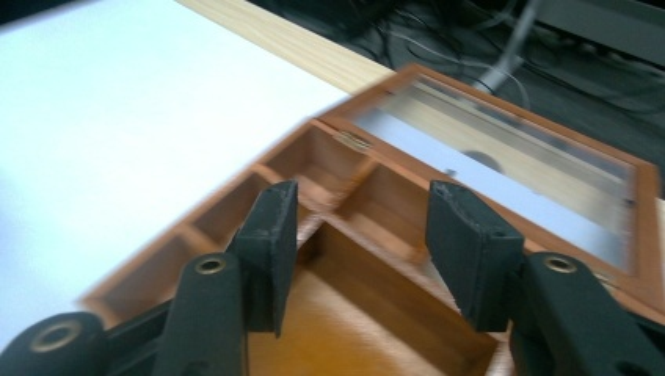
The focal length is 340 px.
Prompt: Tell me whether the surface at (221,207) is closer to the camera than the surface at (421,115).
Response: Yes

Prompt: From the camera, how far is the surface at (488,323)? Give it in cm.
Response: 7.6 centimetres

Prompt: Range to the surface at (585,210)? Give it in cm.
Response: 29.1 centimetres

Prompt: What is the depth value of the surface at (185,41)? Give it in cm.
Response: 42.7 centimetres

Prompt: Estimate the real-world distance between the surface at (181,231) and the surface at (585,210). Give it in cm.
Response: 32.1 centimetres

